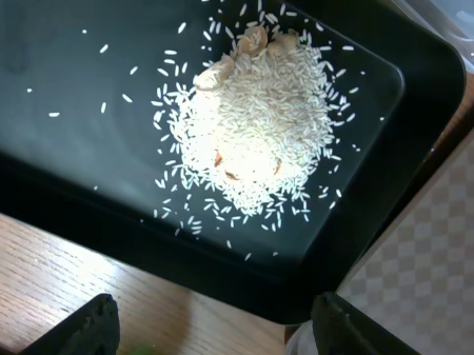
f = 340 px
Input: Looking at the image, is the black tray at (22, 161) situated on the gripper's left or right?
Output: Left.
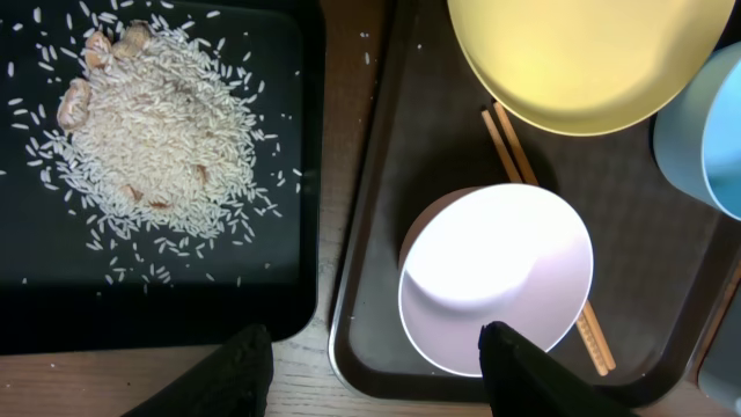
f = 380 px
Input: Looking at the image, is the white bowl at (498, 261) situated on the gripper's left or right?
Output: Right.
